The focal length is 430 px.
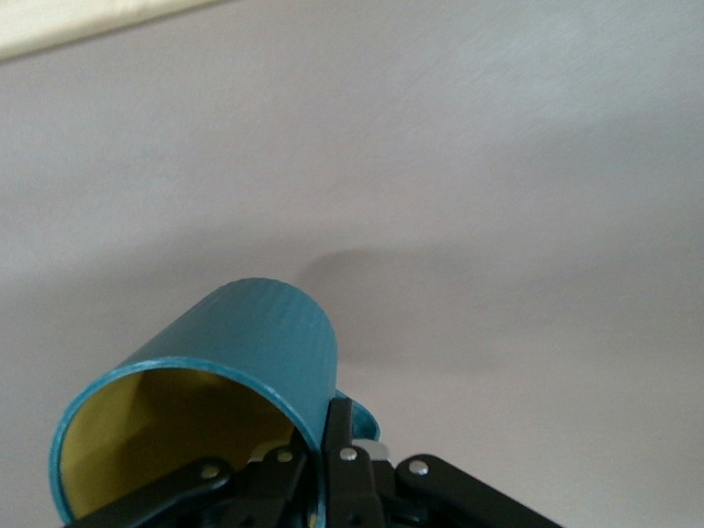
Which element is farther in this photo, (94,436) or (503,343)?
(503,343)

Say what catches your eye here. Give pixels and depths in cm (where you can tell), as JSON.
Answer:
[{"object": "cup", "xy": [243, 363], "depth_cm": 12.3}, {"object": "handle", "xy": [358, 416]}]

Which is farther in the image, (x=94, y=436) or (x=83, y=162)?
(x=83, y=162)

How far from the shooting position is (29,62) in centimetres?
24.2

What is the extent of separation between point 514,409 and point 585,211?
0.14m

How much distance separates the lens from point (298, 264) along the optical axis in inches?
10.52

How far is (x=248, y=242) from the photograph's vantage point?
26.5 cm

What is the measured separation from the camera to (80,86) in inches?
9.63

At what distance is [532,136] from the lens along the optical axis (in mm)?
243

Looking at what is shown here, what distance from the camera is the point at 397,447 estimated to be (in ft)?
0.96

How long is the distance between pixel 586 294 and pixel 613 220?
4.7 cm

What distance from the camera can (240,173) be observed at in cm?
25.5

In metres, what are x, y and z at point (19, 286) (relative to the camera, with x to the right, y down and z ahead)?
(-0.220, 0.014, 0.276)

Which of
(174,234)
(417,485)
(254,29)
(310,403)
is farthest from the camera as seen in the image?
(174,234)

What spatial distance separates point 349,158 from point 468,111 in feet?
0.24

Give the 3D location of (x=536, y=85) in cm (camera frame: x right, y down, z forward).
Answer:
(10.2, -10.1, 23.7)

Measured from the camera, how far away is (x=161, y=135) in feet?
0.82

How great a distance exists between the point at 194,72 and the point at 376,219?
135mm
